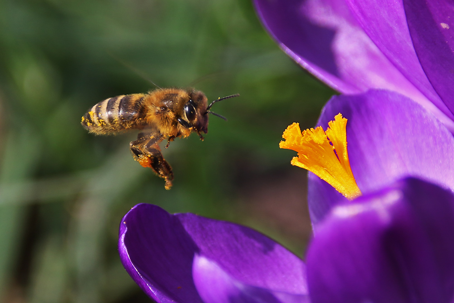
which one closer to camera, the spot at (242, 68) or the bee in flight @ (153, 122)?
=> the bee in flight @ (153, 122)
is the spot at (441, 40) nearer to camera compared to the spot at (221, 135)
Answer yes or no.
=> yes
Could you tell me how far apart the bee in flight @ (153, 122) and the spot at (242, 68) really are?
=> 24mm
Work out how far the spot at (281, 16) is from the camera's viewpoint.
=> 75mm
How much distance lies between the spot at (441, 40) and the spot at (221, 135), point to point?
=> 47mm
